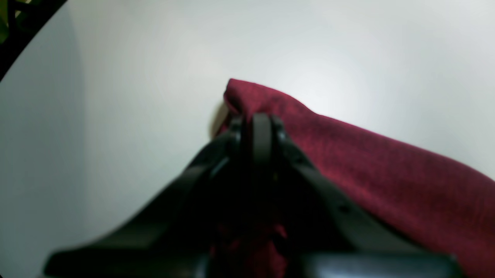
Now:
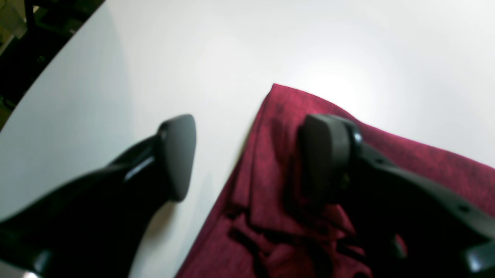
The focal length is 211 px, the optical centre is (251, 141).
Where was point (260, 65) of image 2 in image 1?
[221, 60]
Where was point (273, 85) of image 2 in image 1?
[230, 79]
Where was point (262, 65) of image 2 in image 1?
[222, 60]
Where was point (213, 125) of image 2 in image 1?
[170, 120]
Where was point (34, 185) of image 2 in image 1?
out of view
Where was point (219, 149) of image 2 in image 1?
[176, 145]
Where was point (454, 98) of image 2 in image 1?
[408, 92]
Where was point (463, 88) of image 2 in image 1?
[417, 82]
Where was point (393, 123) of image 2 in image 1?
[350, 117]
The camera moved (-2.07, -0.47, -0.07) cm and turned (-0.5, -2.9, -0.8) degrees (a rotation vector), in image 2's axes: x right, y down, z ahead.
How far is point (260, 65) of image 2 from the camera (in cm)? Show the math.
In image 1: (221, 60)
Lens distortion: small
With the camera's turn undone = (221, 60) rotated by (0.5, 2.9, 0.8) degrees = (233, 58)
Shift in x = 233 − 260 = -27 px
Pixels from centre = 233 − 251 = -18 px
Depth = (focal length × move right − pixels from centre × move ahead) ÷ shift = (211 × (-2.07) − (-18) × (-0.07)) ÷ (-27) = (-436.77 − 1.26) ÷ (-27) = -438.03 ÷ (-27) = 16.2 cm
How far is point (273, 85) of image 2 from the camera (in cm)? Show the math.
In image 1: (230, 79)
Lens distortion: small
With the camera's turn undone = (230, 79) rotated by (0.5, 2.9, 0.8) degrees = (242, 77)
Shift in x = 242 − 273 = -31 px
Pixels from centre = 242 − 251 = -9 px
Depth = (focal length × move right − pixels from centre × move ahead) ÷ shift = (211 × (-2.07) − (-9) × (-0.07)) ÷ (-31) = (-436.77 − 0.63) ÷ (-31) = -437.4 ÷ (-31) = 14.1 cm
